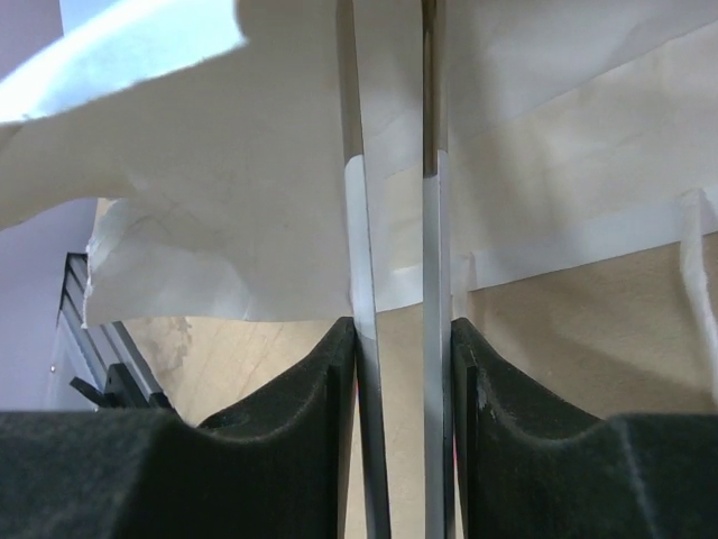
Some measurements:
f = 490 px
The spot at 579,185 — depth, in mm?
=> 142 millimeters
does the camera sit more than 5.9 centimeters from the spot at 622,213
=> yes
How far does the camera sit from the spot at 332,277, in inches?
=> 7.2 inches
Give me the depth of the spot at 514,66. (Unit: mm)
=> 159 millimeters
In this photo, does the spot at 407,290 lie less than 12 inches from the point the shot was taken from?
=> yes
